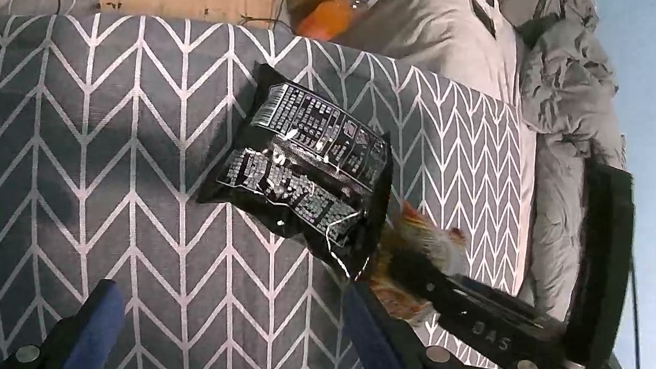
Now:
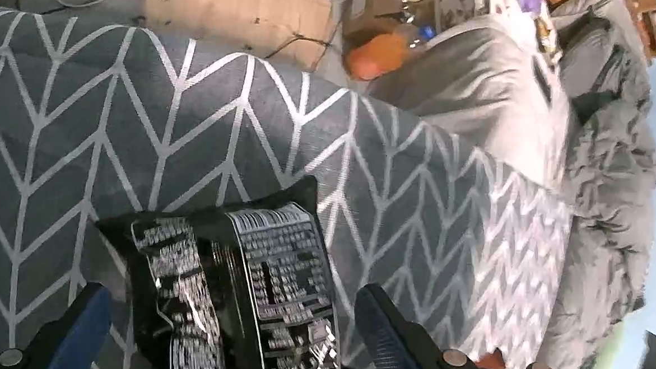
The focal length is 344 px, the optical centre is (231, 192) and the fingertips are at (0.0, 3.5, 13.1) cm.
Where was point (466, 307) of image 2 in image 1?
[439, 194]
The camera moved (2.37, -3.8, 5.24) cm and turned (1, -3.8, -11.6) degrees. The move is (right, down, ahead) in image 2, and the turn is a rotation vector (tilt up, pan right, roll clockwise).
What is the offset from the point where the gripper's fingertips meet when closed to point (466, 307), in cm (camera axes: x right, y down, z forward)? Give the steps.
In image 1: (439, 194)
Lens distortion: too large to triangulate
Depth by eye ~ 18.7 cm
Right of the camera ~ 16.3 cm
Down from the camera ~ 8.0 cm
From the fingertips = (right, down, depth) - fingertips = (16.3, 8.0, 18.7) - (0.0, 3.5, 13.1) = (16.3, 4.5, 5.6) cm
Would closing now pinch that exact spot? no
